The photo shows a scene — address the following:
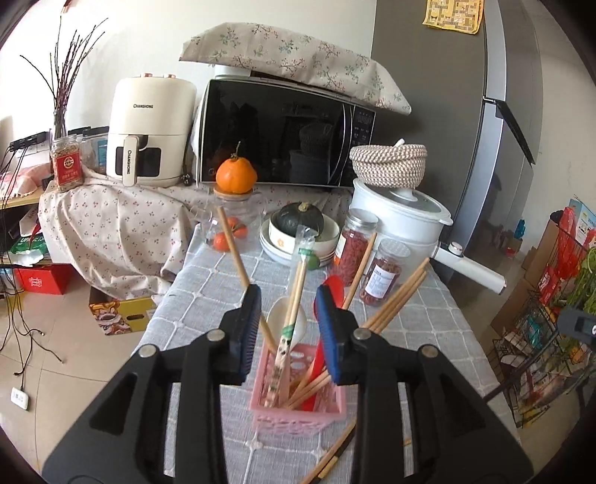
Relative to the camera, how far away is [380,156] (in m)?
0.39

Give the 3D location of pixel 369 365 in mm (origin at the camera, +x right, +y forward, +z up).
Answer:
(26, 61, -41)

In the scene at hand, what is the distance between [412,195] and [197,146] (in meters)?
0.49

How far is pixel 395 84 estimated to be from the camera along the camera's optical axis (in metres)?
0.47

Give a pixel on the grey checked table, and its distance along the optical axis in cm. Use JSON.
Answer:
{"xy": [428, 335], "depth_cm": 33.2}

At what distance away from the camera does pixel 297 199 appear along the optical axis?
25.05 inches

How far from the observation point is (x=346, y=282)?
0.44 m

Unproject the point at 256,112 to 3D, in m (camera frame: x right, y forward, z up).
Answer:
(-0.070, 0.458, 0.273)

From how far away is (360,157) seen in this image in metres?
0.43

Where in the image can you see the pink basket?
(298, 409)

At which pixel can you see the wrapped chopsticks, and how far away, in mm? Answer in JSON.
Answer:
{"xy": [292, 309], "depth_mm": 178}

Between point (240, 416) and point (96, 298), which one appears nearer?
point (240, 416)

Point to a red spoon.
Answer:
(331,287)

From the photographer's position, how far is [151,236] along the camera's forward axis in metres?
0.50

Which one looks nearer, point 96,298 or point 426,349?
point 426,349

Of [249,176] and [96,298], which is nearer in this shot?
[249,176]

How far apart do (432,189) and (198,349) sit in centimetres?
71.6

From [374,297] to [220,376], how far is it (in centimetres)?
37.3

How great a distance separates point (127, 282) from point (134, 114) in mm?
433

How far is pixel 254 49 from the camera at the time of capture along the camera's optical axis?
0.36 metres

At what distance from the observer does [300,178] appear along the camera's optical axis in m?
0.59
